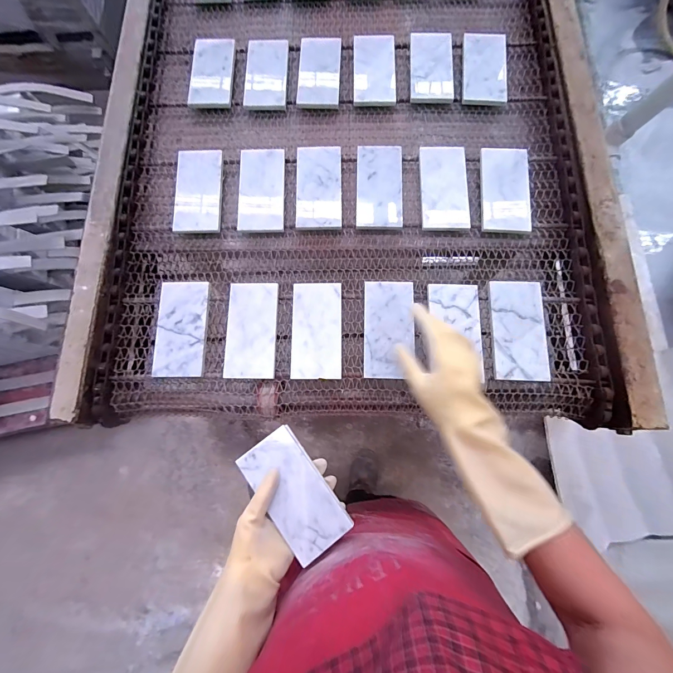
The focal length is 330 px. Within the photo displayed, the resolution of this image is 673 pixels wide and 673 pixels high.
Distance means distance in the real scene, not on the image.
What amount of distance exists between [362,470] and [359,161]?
0.932 meters

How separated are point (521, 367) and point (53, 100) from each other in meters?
1.892

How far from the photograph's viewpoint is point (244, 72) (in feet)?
2.136

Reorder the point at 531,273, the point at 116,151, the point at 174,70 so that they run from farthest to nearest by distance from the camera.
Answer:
the point at 174,70 > the point at 116,151 > the point at 531,273

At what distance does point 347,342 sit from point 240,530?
28.8 cm

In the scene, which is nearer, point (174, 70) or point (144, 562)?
point (174, 70)

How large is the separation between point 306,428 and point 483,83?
103.1 centimetres

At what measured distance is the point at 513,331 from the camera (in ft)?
1.644

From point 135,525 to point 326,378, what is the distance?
1105 mm

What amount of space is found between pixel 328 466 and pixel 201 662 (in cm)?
78.0

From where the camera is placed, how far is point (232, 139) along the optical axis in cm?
61.9

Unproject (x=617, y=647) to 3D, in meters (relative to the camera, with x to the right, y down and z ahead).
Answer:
(0.224, 0.248, 0.260)

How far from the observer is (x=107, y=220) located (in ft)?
1.860

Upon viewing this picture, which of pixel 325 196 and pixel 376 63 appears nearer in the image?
pixel 325 196

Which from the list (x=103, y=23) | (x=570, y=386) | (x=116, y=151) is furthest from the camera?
(x=103, y=23)

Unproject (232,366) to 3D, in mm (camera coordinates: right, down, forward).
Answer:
(-158, 45, 497)

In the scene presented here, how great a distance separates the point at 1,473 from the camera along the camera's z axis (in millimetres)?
1126

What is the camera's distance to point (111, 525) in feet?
3.714

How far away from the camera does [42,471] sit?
115.1cm

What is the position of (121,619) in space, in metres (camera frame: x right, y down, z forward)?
(-0.681, 0.899, 1.035)

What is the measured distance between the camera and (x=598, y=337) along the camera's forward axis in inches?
19.92

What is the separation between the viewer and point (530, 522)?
31.0 centimetres

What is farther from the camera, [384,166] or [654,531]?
[654,531]
